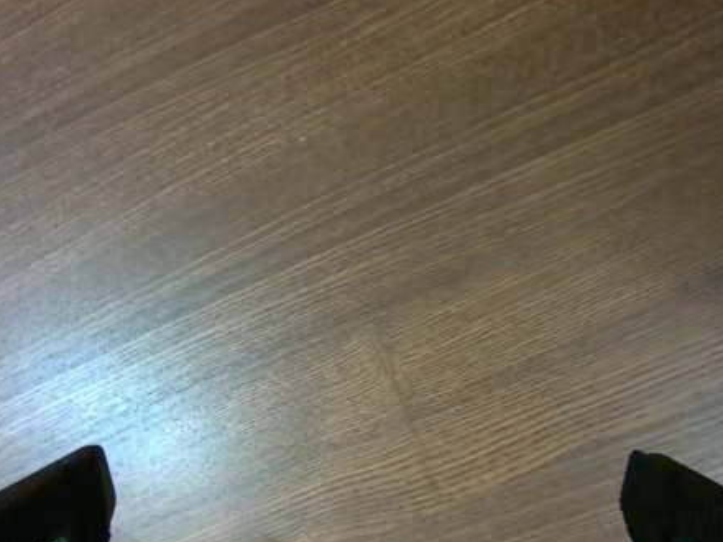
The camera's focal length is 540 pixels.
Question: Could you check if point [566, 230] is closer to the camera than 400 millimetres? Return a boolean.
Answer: true

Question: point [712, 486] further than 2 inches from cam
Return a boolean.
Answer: true

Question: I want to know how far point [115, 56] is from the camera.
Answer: 31.5 centimetres

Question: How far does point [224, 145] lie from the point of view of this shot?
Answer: 30.1 centimetres

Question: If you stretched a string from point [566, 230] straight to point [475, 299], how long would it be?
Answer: 5.7 centimetres

